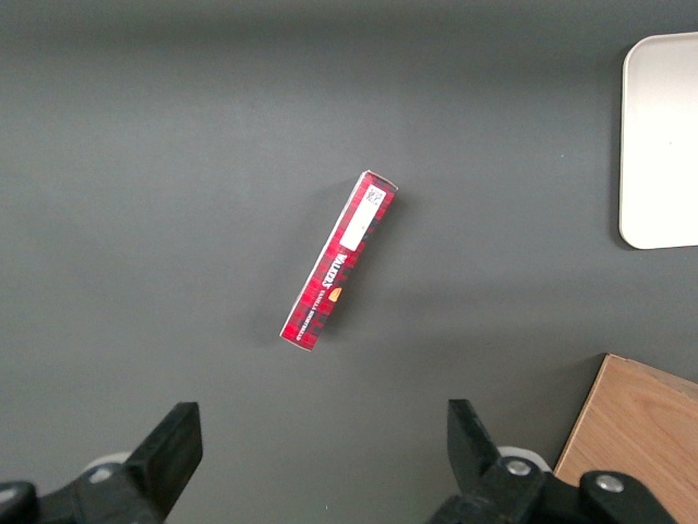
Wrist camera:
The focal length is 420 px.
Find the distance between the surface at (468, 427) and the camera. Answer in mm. 120 mm
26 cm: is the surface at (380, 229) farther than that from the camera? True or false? True
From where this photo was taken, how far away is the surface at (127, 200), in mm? 535 mm
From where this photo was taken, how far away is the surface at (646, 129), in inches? 21.0 in
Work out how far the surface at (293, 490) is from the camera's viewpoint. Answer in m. 0.606 m
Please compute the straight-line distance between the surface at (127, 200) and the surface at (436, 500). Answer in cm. 62.1 cm
